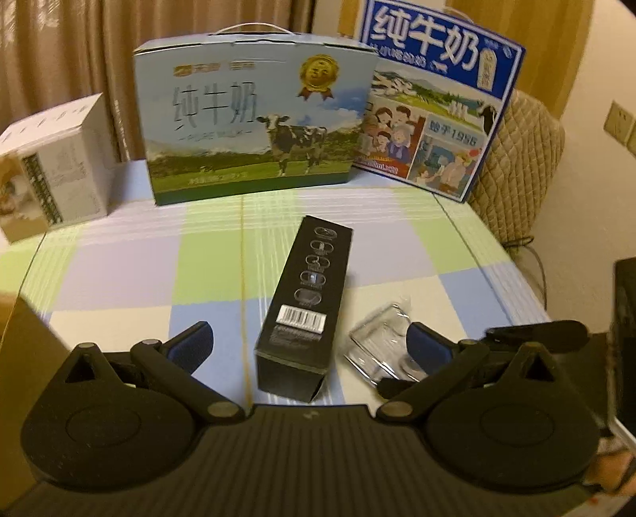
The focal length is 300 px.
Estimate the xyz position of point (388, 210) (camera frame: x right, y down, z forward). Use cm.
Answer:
(10.7, -5.5, 39.3)

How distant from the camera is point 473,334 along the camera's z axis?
0.884 feet

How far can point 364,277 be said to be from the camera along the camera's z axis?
30.7 centimetres

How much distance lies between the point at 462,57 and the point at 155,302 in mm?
460

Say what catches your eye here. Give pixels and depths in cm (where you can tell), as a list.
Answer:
- long black box (300, 304)
- white box (52, 167)
- padded chair (525, 167): 55.7 cm
- clear plastic case (378, 344)

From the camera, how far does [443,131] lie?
36.9 centimetres

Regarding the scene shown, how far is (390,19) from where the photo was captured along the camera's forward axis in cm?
28.6

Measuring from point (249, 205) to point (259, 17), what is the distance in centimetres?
97.7

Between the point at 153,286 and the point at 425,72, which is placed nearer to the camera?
the point at 153,286

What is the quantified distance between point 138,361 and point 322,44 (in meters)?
0.325

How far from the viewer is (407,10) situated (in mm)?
270

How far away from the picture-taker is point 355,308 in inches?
10.95

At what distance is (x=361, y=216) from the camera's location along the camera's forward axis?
375 mm

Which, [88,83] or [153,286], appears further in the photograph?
[88,83]

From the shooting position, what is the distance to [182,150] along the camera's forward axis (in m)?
0.298

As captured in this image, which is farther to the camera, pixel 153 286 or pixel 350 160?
pixel 350 160

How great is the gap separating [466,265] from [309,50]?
0.314 metres

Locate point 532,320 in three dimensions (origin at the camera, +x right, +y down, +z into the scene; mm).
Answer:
(279, 87, 288)
